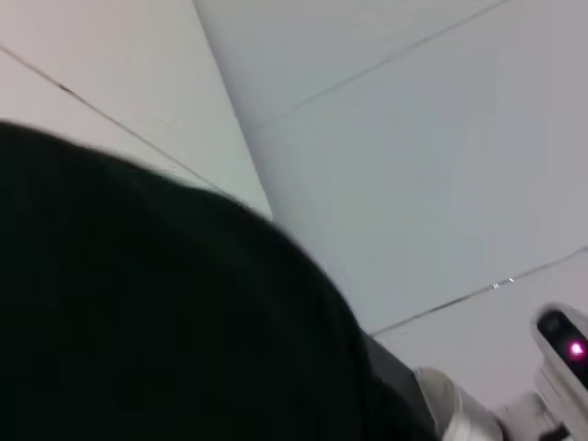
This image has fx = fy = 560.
### The spot at pixel column 545, row 253 is how far from the spot at pixel column 81, row 115 (cm)? Answer in a sentence.
The actual distance between the spot at pixel column 81, row 115 and the spot at pixel column 545, row 253 is close to 57.8 cm.

### Tell me how far into the scene the spot at pixel column 298, row 215 sits, measured from the camera. In cm, please. Answer in a sentence.
The estimated depth of the spot at pixel column 298, row 215 from the camera is 81.5 cm.

### The spot at pixel column 169, row 77 is less than 120 cm from camera, true?
Yes.

### Distance between the spot at pixel column 298, row 215 and the spot at pixel column 169, row 77 please
In cm, please. Answer in a sentence.
Between the spot at pixel column 298, row 215 and the spot at pixel column 169, row 77, the distance is 28.2 cm.

### Does the spot at pixel column 81, row 115 lie beyond 20 cm of the camera?
Yes.

### Guess how far the spot at pixel column 395, row 121 is from the lens. In cm, please. Answer in a sentence.
From the viewpoint of this photo, the spot at pixel column 395, row 121 is 78.5 cm away.

### Give the depth of the spot at pixel column 174, row 98 relative to the camera. In cm, please. Answer in a sentence.
The camera sees the spot at pixel column 174, row 98 at a depth of 60.9 cm.

